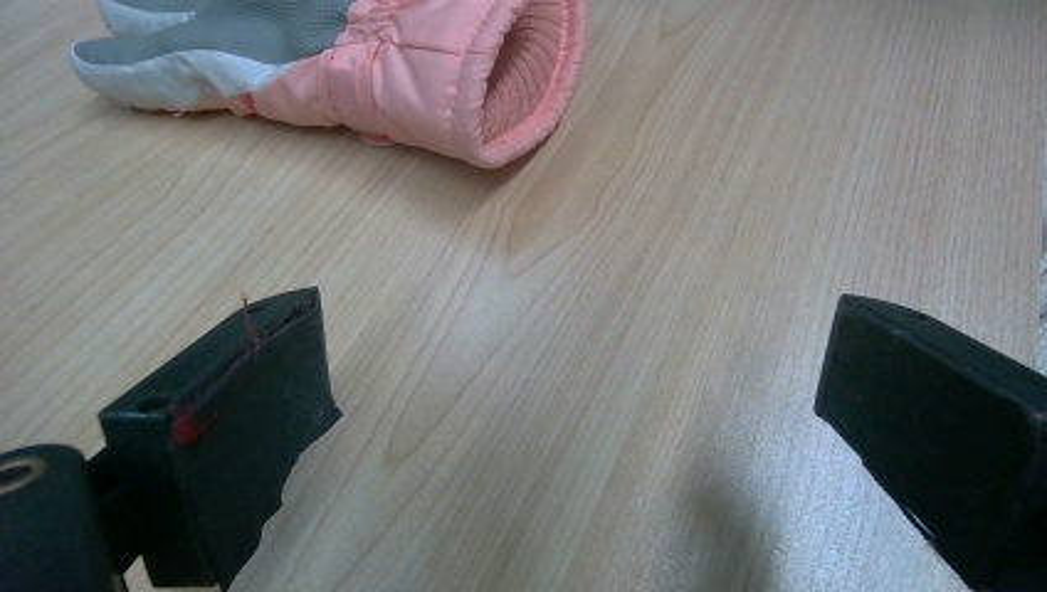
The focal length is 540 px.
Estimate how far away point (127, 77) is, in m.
0.198
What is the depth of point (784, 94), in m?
0.188
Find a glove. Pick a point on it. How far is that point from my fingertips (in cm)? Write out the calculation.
Where the fingertips would meet: at (569, 332), depth ~ 11.4 cm
Glove: at (445, 75), depth ~ 14.9 cm
Ahead = object depth - fingertip depth = 14.9 - 11.4 = 3.5 cm
Right of the fingertips ~ -3.1 cm
Down from the fingertips ~ -6.9 cm
Distance = sqrt(ahead**2 + right**2 + down**2) = sqrt(3.5**2 + (-3.1)**2 + (-6.9)**2) = 8.3 cm
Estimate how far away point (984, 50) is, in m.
0.192
